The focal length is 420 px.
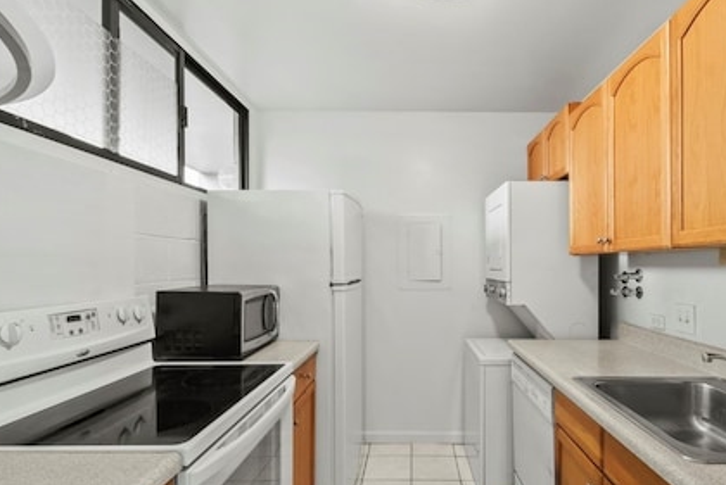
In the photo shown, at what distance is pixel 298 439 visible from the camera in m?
1.93

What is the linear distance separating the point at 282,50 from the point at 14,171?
4.68 ft

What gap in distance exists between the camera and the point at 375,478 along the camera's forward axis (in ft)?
8.08

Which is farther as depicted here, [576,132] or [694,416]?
[576,132]

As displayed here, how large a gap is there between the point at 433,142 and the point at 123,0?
74.2 inches

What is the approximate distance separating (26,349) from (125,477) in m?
0.59

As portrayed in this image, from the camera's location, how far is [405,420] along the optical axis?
2.95m

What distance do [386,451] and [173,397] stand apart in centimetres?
190

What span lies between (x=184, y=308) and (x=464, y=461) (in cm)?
195

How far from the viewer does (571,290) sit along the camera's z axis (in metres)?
2.24

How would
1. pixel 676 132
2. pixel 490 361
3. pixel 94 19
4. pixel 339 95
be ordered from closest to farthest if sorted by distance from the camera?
pixel 676 132
pixel 94 19
pixel 490 361
pixel 339 95

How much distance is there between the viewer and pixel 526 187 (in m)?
2.31

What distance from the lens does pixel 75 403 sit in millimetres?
1300

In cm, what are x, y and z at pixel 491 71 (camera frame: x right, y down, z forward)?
(76, -98, 242)

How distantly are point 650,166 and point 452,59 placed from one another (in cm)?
126

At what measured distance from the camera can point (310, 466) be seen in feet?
6.87

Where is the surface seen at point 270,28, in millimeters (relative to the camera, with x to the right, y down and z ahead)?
(-415, -1012, 2154)

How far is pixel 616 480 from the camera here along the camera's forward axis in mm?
1032

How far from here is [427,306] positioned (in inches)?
118

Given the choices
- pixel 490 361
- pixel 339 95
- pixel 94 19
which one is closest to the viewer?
pixel 94 19

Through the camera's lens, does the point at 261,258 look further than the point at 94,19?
Yes

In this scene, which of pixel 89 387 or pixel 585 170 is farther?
pixel 585 170

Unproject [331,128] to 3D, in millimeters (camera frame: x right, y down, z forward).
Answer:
(-198, -810, 3153)
